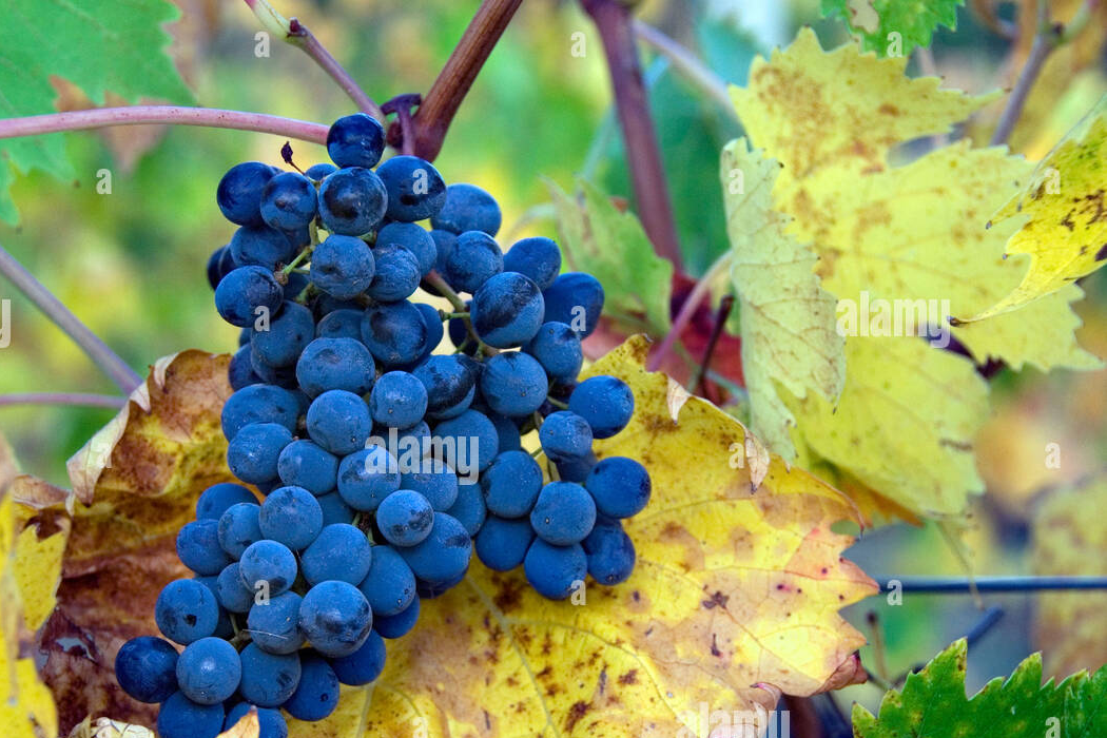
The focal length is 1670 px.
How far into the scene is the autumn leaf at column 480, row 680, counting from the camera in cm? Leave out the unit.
37.2
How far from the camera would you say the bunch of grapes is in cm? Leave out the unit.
35.2
